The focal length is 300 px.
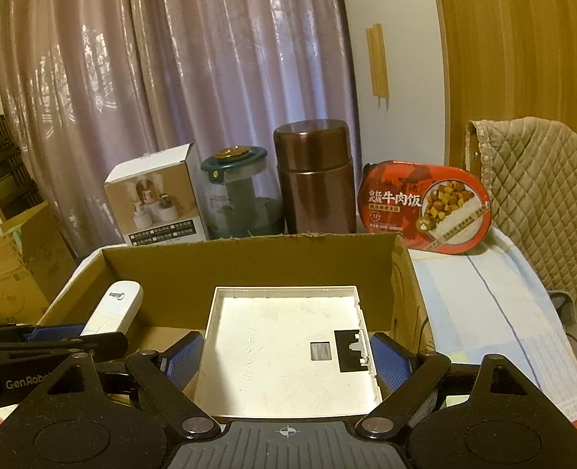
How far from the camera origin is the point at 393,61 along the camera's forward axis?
25.72 inches

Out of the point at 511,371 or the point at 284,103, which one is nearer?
the point at 511,371

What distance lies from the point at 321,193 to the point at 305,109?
35.73 inches

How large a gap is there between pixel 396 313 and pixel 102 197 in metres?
1.601

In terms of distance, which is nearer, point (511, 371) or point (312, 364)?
point (511, 371)

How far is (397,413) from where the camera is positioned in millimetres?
57

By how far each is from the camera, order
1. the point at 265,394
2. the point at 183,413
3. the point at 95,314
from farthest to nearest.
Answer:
the point at 95,314 → the point at 265,394 → the point at 183,413

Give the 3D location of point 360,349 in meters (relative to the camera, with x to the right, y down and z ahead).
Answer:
(0.035, 0.055, 0.139)

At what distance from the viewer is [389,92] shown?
75.1 centimetres

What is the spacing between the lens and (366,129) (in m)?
1.088

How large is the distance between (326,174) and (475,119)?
12.32 inches

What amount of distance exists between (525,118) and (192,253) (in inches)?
23.59

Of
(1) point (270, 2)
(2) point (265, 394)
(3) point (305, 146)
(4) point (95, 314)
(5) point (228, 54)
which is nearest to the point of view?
(2) point (265, 394)

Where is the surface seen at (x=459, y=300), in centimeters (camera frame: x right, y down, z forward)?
(21.7, 7.9, 34.0)

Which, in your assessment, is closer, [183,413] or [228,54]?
[183,413]

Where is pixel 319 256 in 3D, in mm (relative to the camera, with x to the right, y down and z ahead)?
(29, 20, 280)

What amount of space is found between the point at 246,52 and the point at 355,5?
1.603ft

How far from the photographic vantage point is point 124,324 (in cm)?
19.0

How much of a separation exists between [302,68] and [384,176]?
90.9 centimetres

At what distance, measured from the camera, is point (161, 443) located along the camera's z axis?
0.148ft

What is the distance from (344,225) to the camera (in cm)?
45.6

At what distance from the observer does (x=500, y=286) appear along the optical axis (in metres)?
0.342

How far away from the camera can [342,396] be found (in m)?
0.119
